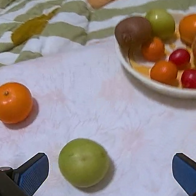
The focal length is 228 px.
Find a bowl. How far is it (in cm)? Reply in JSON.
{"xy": [179, 91], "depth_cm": 26.4}
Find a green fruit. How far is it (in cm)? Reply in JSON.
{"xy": [84, 162], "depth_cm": 21.0}
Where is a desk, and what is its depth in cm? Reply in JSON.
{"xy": [136, 129], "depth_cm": 27.6}
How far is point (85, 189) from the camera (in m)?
0.234
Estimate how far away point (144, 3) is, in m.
0.817
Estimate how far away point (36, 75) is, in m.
0.351
